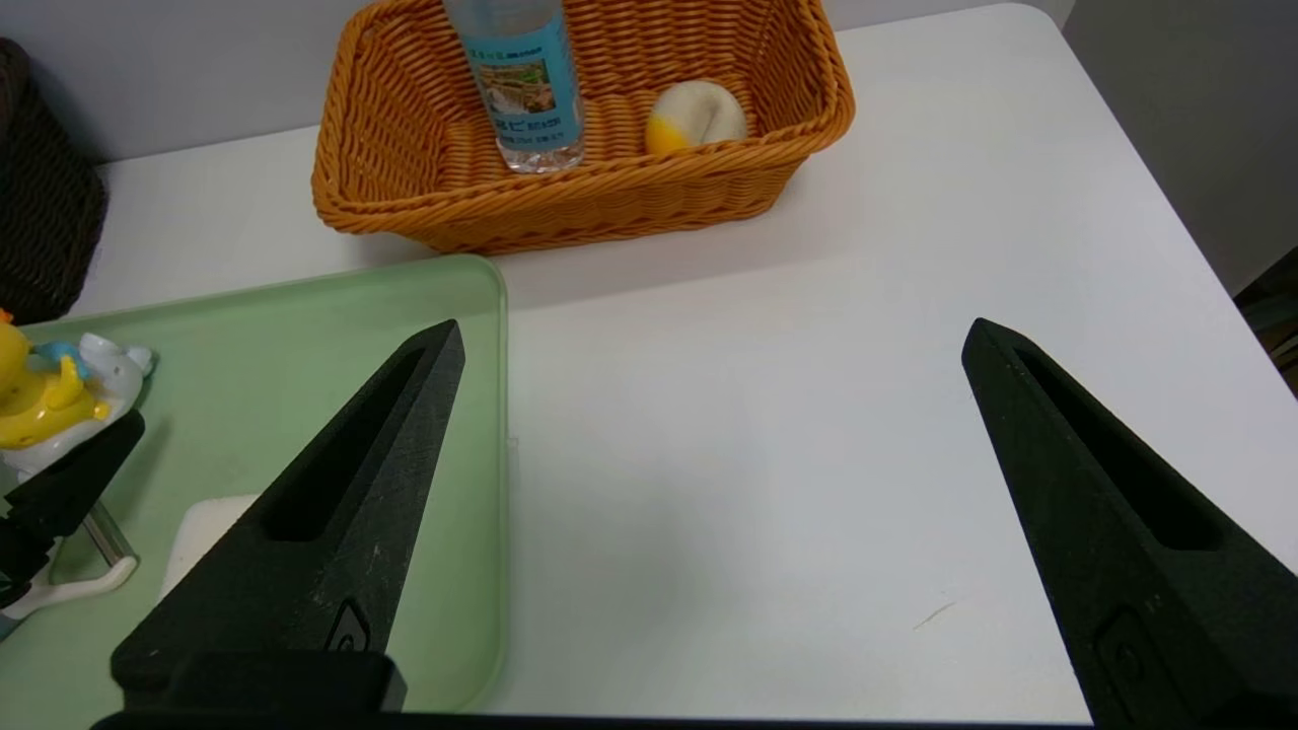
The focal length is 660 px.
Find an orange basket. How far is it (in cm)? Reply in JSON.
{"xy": [412, 178], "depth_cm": 43.6}
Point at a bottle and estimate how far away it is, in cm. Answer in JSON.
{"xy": [511, 31], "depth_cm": 35.4}
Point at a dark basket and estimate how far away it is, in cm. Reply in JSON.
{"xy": [52, 189], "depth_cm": 44.3}
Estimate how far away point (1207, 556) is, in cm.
7.0
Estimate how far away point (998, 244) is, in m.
0.39
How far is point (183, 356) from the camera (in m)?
0.42
